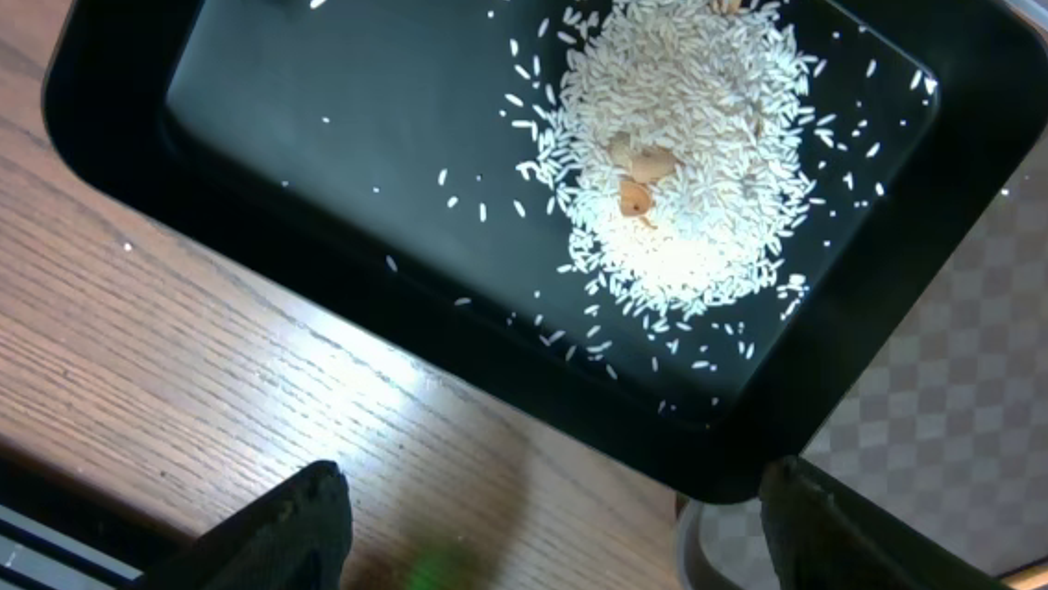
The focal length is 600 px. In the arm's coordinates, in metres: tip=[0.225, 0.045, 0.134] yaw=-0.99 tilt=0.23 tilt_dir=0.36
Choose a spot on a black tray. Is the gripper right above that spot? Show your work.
Black tray: pixel (187, 126)
Where the gripper would land: (531, 279)
Offset right in the image ≈ -0.124 m
Offset up in the image ≈ 0.057 m
Image right, in the arm's axes = (cos(yaw), sin(yaw)) = (cos(-0.99), sin(-0.99)) = (0.549, -0.836)
Image up, in the arm's axes = (-sin(yaw), cos(yaw)) = (0.836, 0.549)
Move = offset right * image right + offset up * image up = -0.124 * (0.549, -0.836) + 0.057 * (0.836, 0.549) = (-0.020, 0.135) m
Target = tip + move = (0.225, 0.045) + (-0.020, 0.135) = (0.205, 0.180) m
Length of the move = sqrt((-0.020)^2 + 0.135^2) = 0.136 m
Lined up (within 0.02 m)? 0.136 >= 0.02, so no
